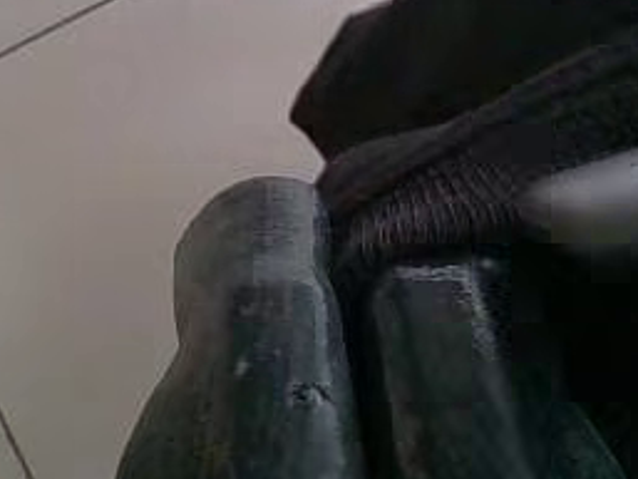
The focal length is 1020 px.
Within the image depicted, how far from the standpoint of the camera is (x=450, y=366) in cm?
6.9

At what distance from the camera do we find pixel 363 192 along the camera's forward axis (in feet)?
0.287

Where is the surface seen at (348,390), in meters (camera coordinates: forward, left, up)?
(0.070, -0.002, -0.010)

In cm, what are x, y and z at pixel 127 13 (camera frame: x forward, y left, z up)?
(74.1, 14.7, 17.1)

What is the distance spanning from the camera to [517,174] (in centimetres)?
8.3

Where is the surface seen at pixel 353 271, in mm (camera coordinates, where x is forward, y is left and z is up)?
(81, -3, -3)

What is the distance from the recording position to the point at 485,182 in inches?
3.28

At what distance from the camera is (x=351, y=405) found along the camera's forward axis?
70 mm

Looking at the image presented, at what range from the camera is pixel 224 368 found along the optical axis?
6.9 cm

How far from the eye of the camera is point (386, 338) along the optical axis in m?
0.074

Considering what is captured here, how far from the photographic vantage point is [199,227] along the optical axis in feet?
0.316

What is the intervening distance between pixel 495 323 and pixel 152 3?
71.1 centimetres

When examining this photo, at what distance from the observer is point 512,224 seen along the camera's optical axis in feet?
0.266
